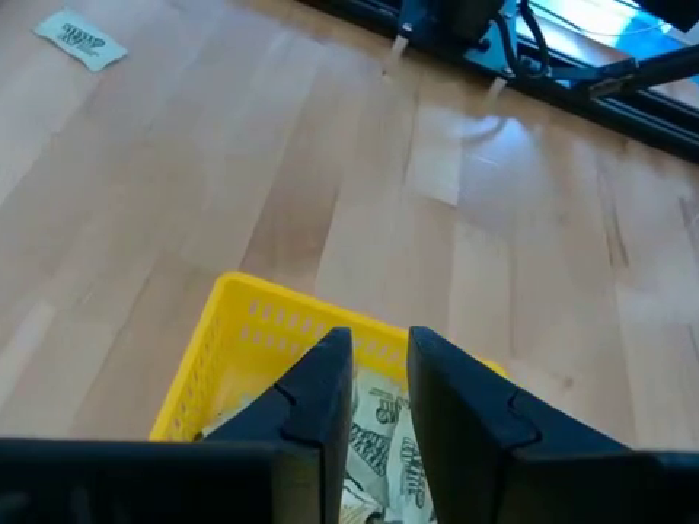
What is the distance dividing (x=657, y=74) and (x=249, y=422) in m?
0.535

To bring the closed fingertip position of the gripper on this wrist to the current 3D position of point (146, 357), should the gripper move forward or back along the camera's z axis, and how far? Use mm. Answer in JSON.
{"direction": "forward", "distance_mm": 133}

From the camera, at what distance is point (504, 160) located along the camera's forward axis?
43.0 cm

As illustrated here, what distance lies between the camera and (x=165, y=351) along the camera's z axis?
248 mm

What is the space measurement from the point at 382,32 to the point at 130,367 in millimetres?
394

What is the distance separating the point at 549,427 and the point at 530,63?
507 mm

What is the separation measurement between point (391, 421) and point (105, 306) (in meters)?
0.166

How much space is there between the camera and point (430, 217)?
0.363 metres

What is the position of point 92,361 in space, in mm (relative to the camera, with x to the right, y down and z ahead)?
(-132, 51, 233)

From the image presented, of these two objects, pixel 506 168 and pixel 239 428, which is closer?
pixel 239 428

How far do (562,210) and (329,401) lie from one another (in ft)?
1.323

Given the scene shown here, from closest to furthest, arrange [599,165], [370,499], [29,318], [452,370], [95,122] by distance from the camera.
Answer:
[452,370] < [370,499] < [29,318] < [95,122] < [599,165]

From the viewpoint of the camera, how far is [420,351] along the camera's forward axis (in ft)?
0.303

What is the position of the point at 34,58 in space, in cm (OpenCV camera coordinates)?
(-22.6, -14.5, 32.3)

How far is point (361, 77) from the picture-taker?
428 mm

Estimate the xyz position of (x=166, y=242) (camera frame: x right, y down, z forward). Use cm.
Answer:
(-11.2, -1.2, 28.2)

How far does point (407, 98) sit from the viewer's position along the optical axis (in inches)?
17.07

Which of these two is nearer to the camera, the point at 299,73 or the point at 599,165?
the point at 299,73

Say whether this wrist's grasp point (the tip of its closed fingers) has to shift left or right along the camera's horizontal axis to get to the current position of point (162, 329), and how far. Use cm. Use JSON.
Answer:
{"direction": "left", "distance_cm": 10.7}

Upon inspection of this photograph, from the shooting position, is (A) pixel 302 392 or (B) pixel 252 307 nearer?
(A) pixel 302 392

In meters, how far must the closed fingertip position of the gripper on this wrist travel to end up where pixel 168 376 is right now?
0.170

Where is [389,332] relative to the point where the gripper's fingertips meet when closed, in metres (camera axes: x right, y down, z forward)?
(0.016, 0.015, 0.124)

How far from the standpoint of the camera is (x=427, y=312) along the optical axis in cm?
31.8

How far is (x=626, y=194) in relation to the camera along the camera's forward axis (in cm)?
46.4

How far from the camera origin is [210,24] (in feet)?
1.321

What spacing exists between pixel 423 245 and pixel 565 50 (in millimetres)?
391

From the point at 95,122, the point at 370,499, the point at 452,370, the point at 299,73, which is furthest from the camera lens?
the point at 299,73
